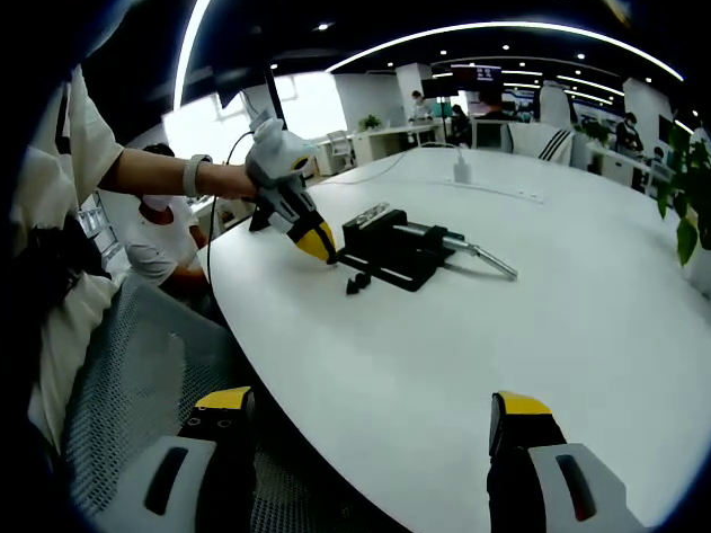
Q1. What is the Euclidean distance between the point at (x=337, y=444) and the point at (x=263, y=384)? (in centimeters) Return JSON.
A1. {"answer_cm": 11}

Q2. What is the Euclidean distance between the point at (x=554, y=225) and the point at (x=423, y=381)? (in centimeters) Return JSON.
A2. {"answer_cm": 36}

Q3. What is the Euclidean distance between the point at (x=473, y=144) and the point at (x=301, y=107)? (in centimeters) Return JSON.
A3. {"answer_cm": 360}

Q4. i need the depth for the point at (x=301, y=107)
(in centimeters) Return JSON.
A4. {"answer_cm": 382}

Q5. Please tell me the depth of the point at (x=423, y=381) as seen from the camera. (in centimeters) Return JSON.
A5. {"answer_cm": 17}

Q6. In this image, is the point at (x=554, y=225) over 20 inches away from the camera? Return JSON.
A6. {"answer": false}

